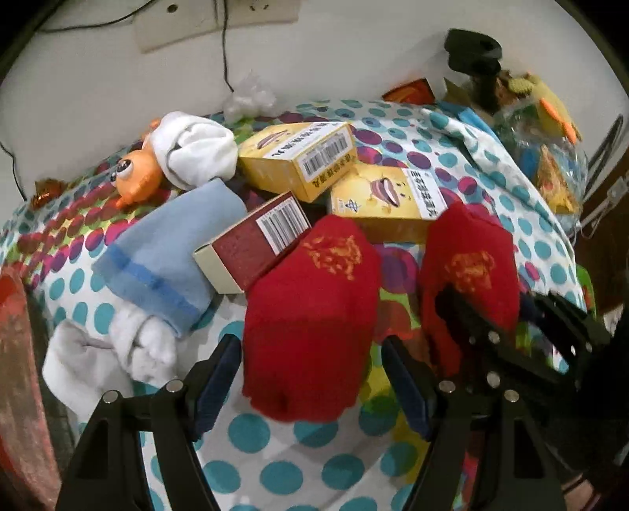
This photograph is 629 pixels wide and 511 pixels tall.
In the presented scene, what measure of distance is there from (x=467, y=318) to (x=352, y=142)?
0.398 feet

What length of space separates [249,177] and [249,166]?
1.3 cm

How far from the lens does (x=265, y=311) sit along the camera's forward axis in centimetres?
10.0

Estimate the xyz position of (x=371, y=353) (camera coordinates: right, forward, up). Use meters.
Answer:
(0.035, 0.131, -0.048)

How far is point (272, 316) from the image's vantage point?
0.10 metres

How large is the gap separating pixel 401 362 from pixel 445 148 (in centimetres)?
25.3

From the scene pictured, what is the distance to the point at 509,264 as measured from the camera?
107mm

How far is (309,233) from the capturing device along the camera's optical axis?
12.9cm

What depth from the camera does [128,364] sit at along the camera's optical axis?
0.10 meters

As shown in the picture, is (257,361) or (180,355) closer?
(257,361)

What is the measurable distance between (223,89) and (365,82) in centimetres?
18.2

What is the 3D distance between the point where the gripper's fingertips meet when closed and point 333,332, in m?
0.04

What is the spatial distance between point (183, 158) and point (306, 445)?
18.5cm

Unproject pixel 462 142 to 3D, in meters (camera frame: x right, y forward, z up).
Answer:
(0.190, 0.226, 0.160)

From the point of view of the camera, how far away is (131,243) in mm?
102

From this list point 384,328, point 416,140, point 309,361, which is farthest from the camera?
point 416,140

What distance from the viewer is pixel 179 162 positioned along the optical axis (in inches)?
4.98

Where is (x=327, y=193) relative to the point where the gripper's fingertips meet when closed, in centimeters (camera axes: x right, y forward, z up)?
(1.1, 1.8, 8.4)

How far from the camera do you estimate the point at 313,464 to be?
10.2 centimetres

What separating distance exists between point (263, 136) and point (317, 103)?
0.503 ft

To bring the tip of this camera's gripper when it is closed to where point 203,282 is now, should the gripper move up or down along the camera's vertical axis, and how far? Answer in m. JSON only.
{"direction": "up", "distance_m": 0.029}

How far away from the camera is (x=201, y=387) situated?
7.0 cm

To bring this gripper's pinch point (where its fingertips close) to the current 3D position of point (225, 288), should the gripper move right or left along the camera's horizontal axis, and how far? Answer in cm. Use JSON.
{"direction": "left", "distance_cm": 4.2}

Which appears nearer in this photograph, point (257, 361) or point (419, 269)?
point (257, 361)

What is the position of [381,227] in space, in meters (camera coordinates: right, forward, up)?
(0.044, 0.145, 0.028)

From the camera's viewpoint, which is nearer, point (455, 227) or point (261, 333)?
point (261, 333)

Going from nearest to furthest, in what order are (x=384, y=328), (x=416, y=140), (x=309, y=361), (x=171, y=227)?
(x=309, y=361) < (x=171, y=227) < (x=384, y=328) < (x=416, y=140)
